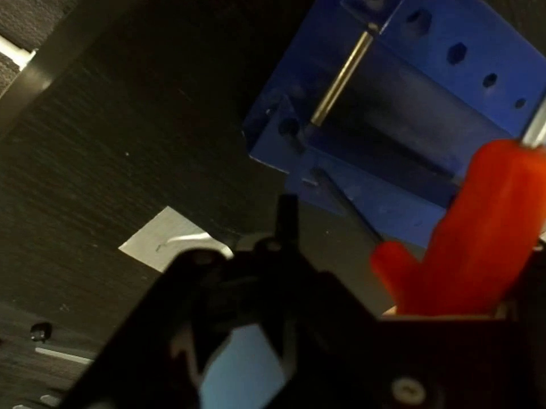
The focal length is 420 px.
**Question:** What's the distance from my viewpoint to the spot at pixel x=484, y=80? In inches, please. Number only.
**Answer:** 8.0

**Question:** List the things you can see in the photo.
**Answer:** A blue holder with holes, an orange-red handle, a small pale square, a thin brass-coloured rod, some small bits and part of a black gripper are in view on a dark surface.

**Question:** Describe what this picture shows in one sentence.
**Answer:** A black gripper reaches over a dark surface where a blue holder with holes stands near a bright orange-red handle, with a small pale square and a few little items lying around.

**Question:** Tell me which of the spot at pixel x=182, y=147 and the orange-red handle at pixel x=496, y=227 is more distant from the lens.
**Answer:** spot at pixel x=182, y=147

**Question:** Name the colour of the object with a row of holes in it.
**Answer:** Blue.

